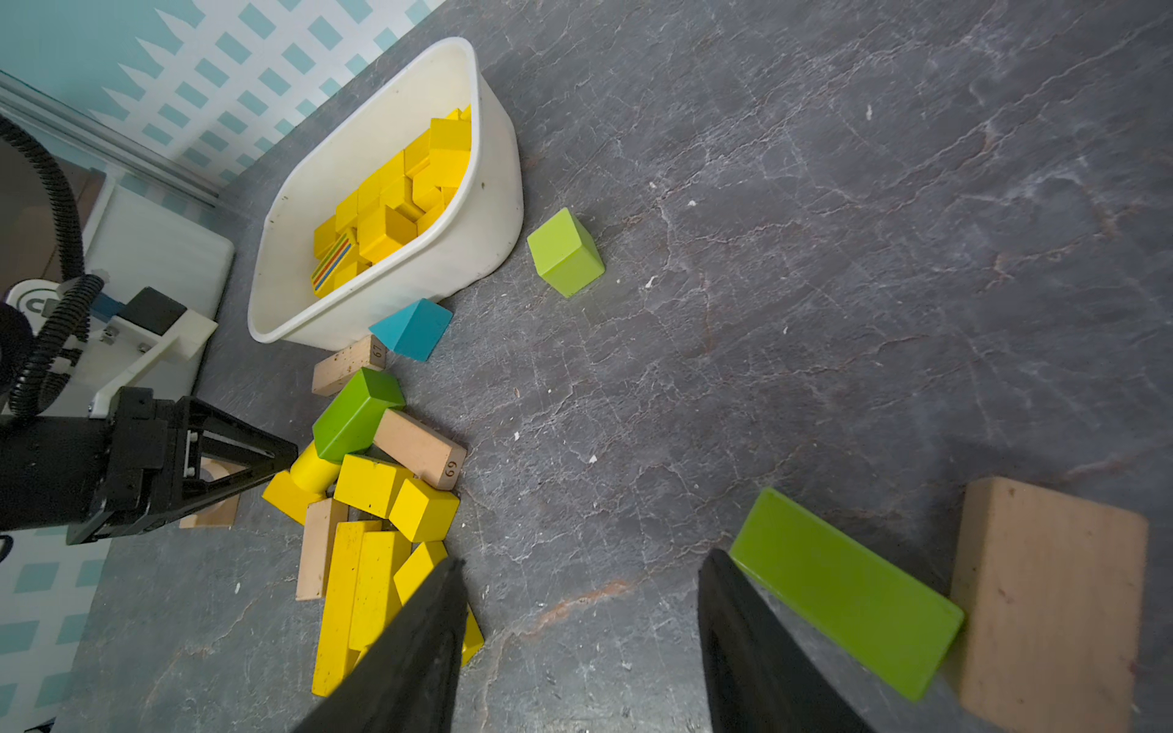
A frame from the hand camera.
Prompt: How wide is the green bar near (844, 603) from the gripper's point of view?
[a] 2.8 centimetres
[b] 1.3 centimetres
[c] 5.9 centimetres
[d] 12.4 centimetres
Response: [a] 2.8 centimetres

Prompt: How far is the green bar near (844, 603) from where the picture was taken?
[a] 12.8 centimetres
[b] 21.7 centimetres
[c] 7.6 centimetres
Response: [a] 12.8 centimetres

